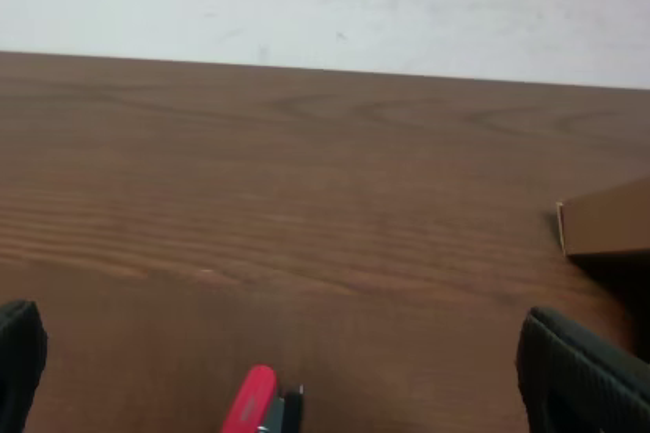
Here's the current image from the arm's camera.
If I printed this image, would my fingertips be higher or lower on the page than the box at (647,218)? The fingertips are lower in the image.
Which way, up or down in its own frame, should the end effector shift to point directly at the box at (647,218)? It's down in the gripper's frame.
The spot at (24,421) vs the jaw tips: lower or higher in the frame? The spot at (24,421) is lower in the frame.
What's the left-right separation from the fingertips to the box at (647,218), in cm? 20.4 cm right, more or less.
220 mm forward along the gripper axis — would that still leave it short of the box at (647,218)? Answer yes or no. No.
